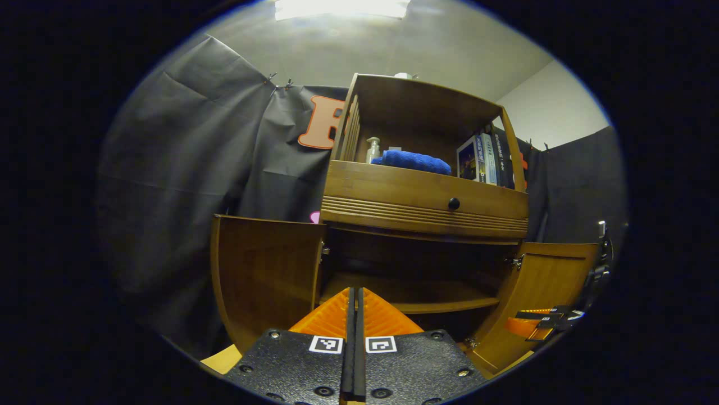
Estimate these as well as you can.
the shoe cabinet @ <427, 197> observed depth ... 35 cm
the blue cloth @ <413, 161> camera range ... 41 cm
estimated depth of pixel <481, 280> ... 47 cm
